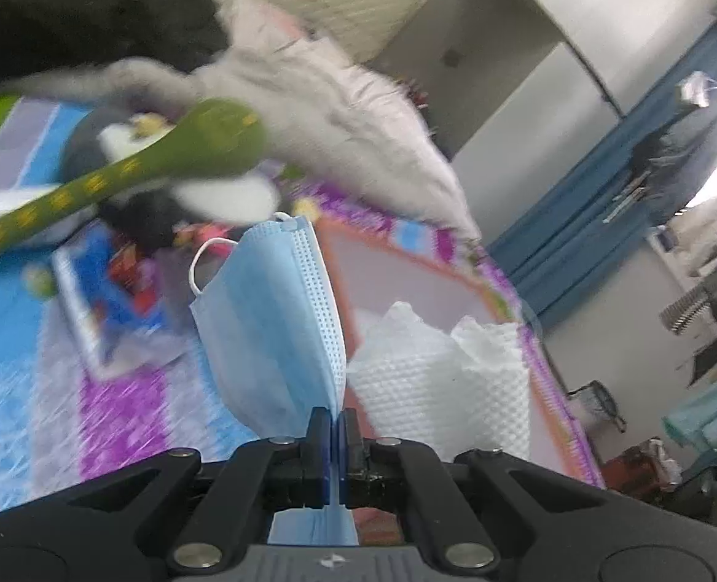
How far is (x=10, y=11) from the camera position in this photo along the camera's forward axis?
37.5cm

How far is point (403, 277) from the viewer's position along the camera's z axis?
0.640 metres

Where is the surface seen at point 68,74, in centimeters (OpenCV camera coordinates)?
(-40.5, -31.6, 50.6)

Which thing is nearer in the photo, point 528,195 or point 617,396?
point 617,396

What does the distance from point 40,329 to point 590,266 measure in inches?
97.85

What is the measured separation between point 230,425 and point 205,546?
34.6 centimetres

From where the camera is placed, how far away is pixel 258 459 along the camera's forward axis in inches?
3.63

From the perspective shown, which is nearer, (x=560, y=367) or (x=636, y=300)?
(x=636, y=300)

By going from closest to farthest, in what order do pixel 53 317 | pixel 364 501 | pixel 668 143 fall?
pixel 364 501 → pixel 53 317 → pixel 668 143

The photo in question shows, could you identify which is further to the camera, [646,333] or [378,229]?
[646,333]

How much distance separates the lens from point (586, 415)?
2038mm

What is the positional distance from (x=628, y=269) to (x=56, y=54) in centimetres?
258.9

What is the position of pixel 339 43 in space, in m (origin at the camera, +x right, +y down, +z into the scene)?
(-0.074, -1.132, 1.884)

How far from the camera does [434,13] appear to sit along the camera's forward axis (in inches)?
75.62

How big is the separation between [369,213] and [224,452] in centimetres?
59.2

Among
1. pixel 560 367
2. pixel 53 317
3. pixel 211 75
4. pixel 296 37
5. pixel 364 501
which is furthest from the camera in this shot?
pixel 560 367

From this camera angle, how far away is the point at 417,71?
2140 millimetres

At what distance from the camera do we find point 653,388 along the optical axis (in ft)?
6.520

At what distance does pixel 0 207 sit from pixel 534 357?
3.289 feet

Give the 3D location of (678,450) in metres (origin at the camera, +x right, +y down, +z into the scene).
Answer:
(1.401, 0.667, 1.549)

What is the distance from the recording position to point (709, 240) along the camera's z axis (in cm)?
136.5

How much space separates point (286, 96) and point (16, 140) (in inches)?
20.87

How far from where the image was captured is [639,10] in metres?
1.592
